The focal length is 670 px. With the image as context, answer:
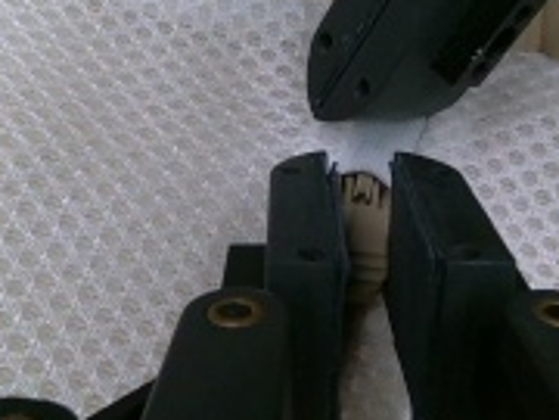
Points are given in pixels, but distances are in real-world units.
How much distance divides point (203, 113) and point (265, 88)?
0.040ft

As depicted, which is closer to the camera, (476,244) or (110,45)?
(476,244)

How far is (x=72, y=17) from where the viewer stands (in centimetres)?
12.7

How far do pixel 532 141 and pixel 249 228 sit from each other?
0.179ft

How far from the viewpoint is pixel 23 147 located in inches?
4.56

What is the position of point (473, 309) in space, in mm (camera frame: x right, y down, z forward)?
(19, 10, 66)

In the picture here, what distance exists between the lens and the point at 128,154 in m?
0.118

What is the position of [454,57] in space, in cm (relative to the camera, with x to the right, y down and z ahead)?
(2.5, -2.2, 9.6)

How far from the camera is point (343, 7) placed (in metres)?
0.104

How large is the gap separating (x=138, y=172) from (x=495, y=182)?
6.2cm

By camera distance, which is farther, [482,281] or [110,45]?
[110,45]

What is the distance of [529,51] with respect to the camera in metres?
0.135

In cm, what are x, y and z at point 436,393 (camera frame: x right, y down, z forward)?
(1.6, 1.9, 6.9)

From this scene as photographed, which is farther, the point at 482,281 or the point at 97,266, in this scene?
the point at 97,266

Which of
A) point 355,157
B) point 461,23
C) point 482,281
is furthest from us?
point 355,157

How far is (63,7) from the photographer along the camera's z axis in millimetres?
127

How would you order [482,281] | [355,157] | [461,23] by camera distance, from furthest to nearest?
1. [355,157]
2. [461,23]
3. [482,281]

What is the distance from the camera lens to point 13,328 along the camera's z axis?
0.343 ft

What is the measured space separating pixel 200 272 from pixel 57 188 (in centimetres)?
2.8

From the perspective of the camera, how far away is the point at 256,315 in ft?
0.204

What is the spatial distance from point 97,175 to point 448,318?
7.1 centimetres

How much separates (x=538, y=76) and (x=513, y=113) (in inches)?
0.40

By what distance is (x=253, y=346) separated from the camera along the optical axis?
0.058 m
